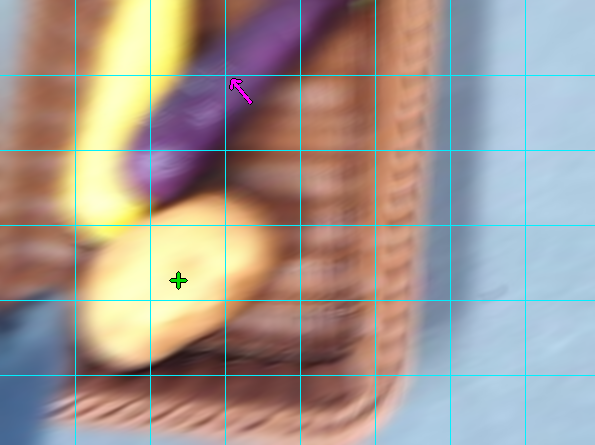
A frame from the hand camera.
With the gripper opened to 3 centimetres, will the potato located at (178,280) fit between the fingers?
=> No.
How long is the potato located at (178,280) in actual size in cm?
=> 9.0 centimetres end to end.
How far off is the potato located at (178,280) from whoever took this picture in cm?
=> 36.6 centimetres.
